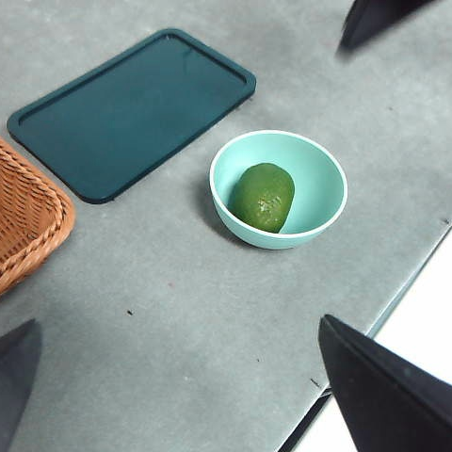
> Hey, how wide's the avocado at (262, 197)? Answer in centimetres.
Around 5.2 cm.
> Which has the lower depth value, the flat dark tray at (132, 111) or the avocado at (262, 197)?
The avocado.
